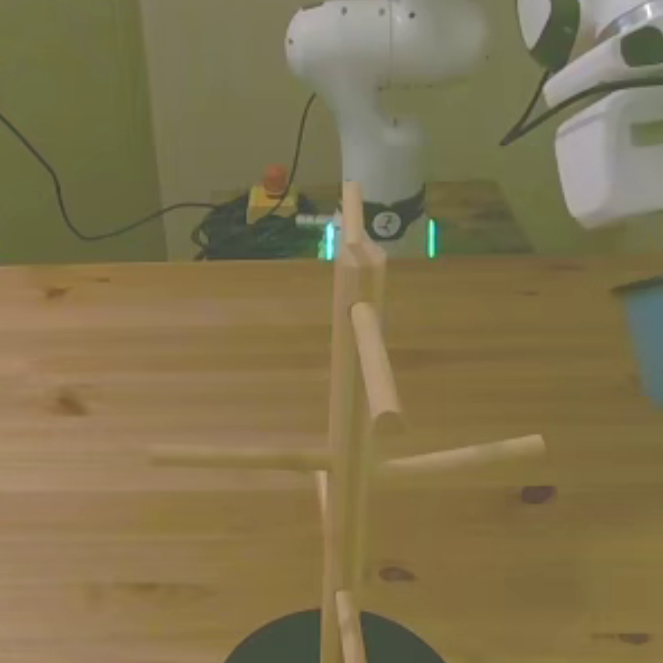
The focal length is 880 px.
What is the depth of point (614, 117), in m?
0.511
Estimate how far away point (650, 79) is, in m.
0.518
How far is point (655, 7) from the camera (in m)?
0.531
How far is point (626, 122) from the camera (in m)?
0.520
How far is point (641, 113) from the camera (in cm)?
52.7
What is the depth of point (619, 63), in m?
0.508
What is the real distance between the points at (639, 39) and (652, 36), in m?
0.009
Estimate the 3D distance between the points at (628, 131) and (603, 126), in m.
0.025
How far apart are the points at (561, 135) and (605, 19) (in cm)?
8.8
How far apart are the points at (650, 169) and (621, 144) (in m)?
0.024
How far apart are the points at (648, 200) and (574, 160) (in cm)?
4.8
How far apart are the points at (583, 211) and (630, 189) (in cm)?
2.9
